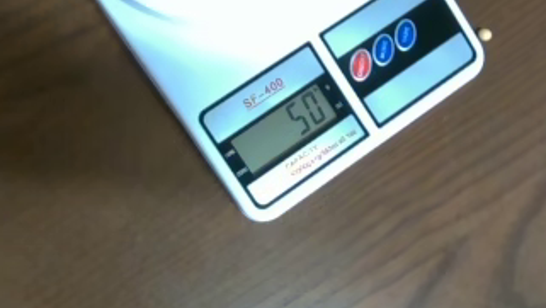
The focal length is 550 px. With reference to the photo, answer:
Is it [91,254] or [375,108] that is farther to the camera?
[375,108]

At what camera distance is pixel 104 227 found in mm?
266

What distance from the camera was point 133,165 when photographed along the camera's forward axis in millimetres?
274

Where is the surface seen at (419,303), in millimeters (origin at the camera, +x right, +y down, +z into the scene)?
(74, 77, 284)

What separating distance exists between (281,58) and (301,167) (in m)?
0.054

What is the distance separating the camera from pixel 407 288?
0.933ft

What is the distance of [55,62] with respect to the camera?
27.7 centimetres

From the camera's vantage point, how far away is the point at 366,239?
28.6cm

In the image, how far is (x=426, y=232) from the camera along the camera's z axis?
0.957 feet

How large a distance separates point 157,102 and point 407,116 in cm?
12.7

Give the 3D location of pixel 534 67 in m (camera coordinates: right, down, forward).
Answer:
(0.144, -0.047, 0.319)

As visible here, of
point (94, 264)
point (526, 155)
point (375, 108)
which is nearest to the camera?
point (94, 264)

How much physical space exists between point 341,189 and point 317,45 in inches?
2.90

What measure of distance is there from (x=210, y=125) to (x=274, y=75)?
0.040 metres

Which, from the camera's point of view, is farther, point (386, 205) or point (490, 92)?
point (490, 92)

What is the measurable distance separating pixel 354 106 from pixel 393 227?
6.6cm

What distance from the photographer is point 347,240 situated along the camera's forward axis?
11.19 inches

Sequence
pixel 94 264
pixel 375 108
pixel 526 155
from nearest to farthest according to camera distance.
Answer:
pixel 94 264 < pixel 375 108 < pixel 526 155

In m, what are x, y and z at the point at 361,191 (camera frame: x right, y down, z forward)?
(0.045, 0.020, 0.290)

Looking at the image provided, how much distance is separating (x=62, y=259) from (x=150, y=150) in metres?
0.069

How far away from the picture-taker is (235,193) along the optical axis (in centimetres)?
26.2

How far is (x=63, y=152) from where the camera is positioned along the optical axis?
269mm

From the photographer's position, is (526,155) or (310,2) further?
(526,155)
